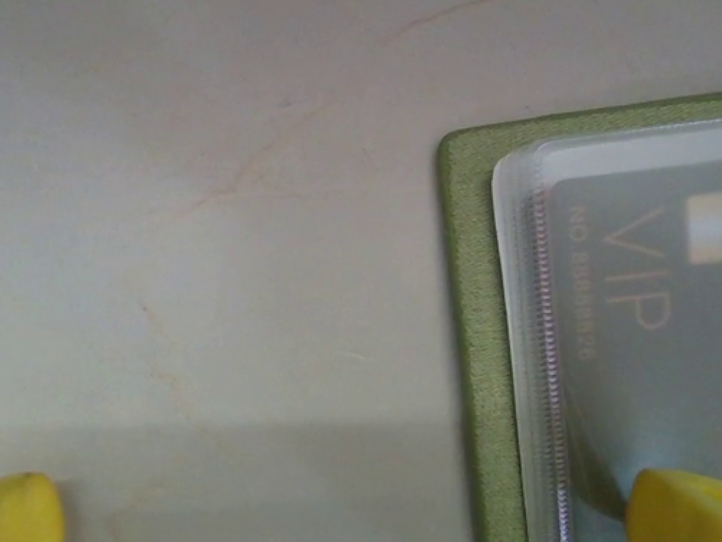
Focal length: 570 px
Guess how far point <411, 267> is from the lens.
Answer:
Around 0.100 m.
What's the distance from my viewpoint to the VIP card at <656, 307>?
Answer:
Around 0.098 m.
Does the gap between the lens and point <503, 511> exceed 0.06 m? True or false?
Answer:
True.
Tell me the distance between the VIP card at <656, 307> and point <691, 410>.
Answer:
Around 0.019 m.
